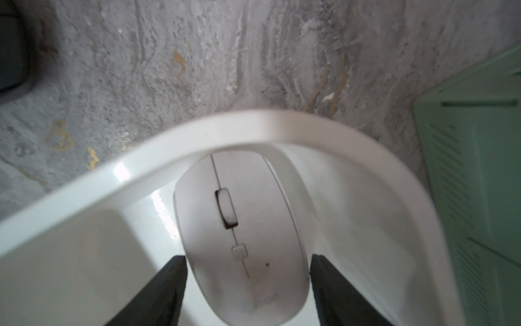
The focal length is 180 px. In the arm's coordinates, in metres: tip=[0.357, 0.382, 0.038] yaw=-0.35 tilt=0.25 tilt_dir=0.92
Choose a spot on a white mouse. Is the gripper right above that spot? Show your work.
White mouse: pixel (237, 230)
Spot straight below the gripper: (255, 235)
Offset right in the picture ≈ -0.012 m
Offset up in the picture ≈ 0.021 m
Picture right, in the arm's axes = (cos(yaw), sin(yaw)) = (cos(-0.35), sin(-0.35)) = (0.939, -0.343)
Picture up, in the arm's axes = (-sin(yaw), cos(yaw)) = (0.343, 0.939)
Move = offset right · picture right + offset up · picture up = -0.012 · (0.939, -0.343) + 0.021 · (0.343, 0.939) = (-0.004, 0.024) m
Goal = tip + move = (0.357, 0.382) + (-0.004, 0.024) = (0.353, 0.406) m
Distance to move = √((-0.004)² + 0.024²) = 0.024 m
Lined up (within 0.02 m)? 0.024 ≥ 0.02, so no
